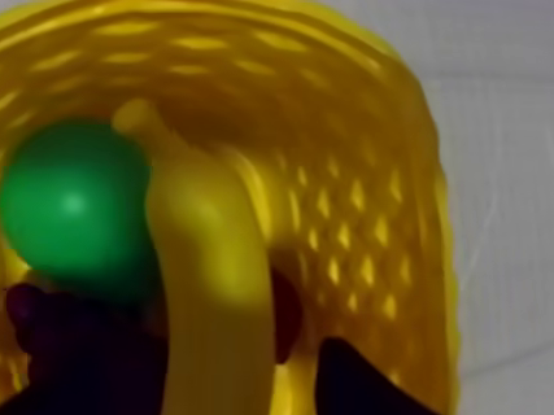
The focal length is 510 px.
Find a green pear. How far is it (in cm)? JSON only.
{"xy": [74, 208], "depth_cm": 16.4}
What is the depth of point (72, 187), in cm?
16.4
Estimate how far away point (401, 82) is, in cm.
14.4
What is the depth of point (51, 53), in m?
0.144
